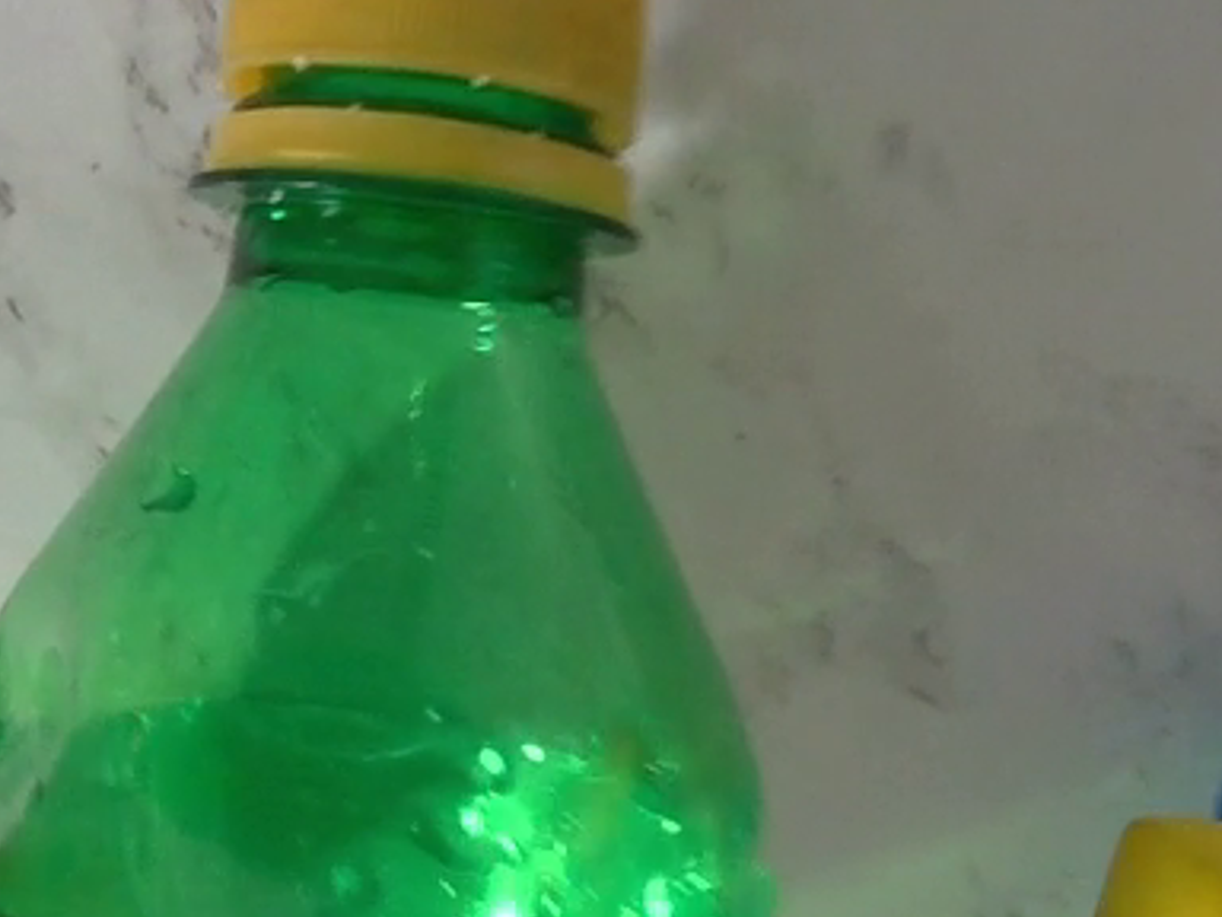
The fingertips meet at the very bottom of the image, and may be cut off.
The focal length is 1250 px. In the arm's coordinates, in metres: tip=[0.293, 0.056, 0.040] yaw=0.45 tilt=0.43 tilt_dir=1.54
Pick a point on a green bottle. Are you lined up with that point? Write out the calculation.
Green bottle: pixel (396, 781)
Spot straight below the gripper: (498, 876)
Error right in the picture ≈ -0.010 m
Error up in the picture ≈ 0.015 m
Picture right, in the arm's axes = (cos(yaw), sin(yaw)) = (cos(0.45), sin(0.45)) = (0.900, 0.435)
Picture up, in the arm's axes = (-sin(yaw), cos(yaw)) = (-0.435, 0.900)
Move = error right × picture right + error up × picture up = -0.010 × (0.900, 0.435) + 0.015 × (-0.435, 0.900) = (-0.016, 0.009) m
Goal = tip + move = (0.293, 0.056) + (-0.016, 0.009) = (0.277, 0.065) m
Distance to move = √((-0.016)² + 0.009²) = 0.018 m
Lined up (within 0.02 m)? 0.018 < 0.02, so yes
